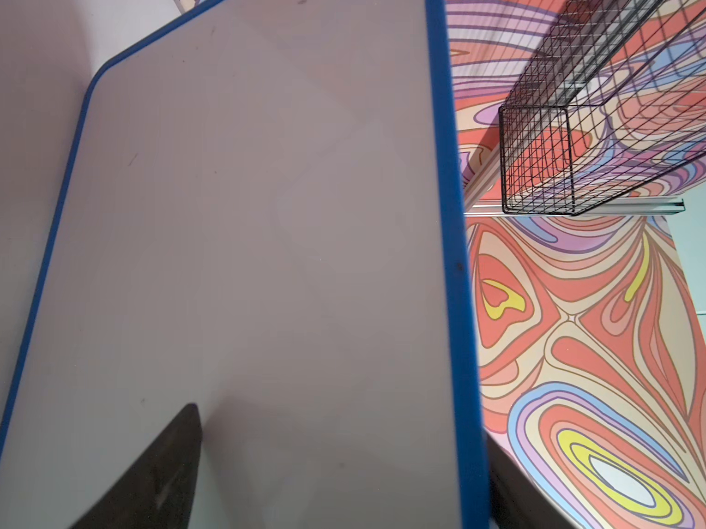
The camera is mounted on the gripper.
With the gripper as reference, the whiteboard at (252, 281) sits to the left.
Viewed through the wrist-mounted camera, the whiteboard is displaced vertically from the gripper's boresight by 3.5 cm up.
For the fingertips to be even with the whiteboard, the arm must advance 2.0 cm.
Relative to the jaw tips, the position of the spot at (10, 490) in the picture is lower.
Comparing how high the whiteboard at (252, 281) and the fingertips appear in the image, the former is higher.
